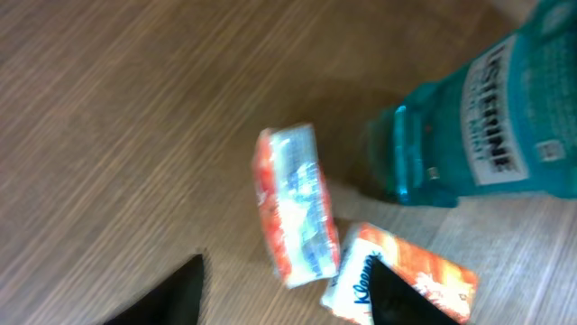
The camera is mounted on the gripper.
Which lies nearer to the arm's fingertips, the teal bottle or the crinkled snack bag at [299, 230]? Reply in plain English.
Looks like the crinkled snack bag.
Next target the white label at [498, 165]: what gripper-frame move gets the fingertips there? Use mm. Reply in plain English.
Travel 83 mm right, 23 mm up and 31 mm forward.
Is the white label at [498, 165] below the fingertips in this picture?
No.
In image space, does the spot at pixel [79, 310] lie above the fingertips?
No.
